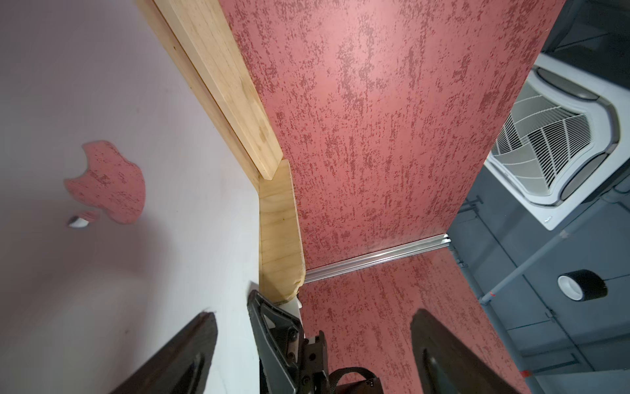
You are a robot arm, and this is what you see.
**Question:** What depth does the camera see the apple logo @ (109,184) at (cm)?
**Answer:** 9.0cm

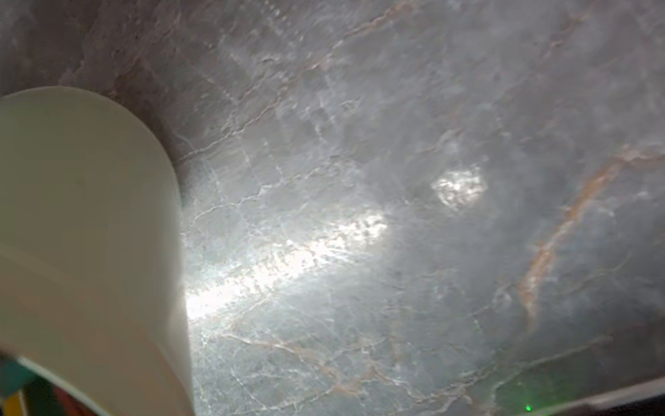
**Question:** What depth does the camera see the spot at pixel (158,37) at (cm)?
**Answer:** 21.4cm

